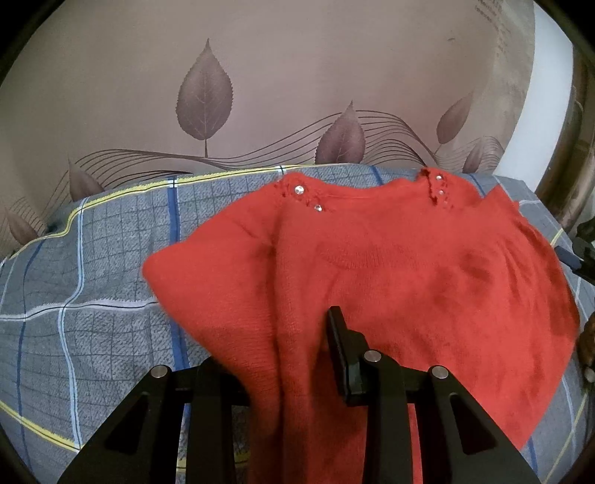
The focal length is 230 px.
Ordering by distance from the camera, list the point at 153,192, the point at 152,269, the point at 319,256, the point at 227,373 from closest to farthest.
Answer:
the point at 227,373, the point at 152,269, the point at 319,256, the point at 153,192

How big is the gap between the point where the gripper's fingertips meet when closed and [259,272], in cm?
3.2

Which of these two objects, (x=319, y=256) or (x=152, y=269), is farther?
(x=319, y=256)

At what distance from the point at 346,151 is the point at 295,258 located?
0.161m

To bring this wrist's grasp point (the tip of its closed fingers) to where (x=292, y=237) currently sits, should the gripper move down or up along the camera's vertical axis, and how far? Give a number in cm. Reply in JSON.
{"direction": "up", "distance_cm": 4.3}

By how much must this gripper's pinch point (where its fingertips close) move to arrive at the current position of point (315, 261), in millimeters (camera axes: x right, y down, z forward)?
(11, -28, 12)

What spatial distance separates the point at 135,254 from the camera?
14.8 centimetres

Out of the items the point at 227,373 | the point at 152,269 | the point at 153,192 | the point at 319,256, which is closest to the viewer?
the point at 227,373

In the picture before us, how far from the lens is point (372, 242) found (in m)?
0.159

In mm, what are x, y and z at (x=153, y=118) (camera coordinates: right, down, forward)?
(-126, -115, 145)

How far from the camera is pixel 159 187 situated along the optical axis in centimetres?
17.6

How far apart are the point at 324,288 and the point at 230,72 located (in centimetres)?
18.5

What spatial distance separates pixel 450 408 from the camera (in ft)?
0.156

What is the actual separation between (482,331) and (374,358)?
0.277 ft

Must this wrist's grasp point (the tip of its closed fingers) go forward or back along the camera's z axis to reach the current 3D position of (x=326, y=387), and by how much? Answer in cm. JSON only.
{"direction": "back", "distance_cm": 3.8}

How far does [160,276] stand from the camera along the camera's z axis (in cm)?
11.4

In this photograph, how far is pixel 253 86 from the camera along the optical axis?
159mm

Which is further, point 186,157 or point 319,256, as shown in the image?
point 186,157

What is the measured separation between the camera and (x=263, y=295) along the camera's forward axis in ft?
0.385

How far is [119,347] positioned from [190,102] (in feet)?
0.640

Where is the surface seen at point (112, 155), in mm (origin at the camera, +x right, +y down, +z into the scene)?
(-173, -89, 146)

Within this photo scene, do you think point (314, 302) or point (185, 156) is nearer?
point (314, 302)

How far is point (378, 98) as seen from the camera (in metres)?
0.186

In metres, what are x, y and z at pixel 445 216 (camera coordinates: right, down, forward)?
(0.147, -0.035, 0.194)

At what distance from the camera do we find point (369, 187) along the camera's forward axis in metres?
0.224

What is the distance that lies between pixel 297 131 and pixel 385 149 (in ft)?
0.361

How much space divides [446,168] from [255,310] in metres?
0.348
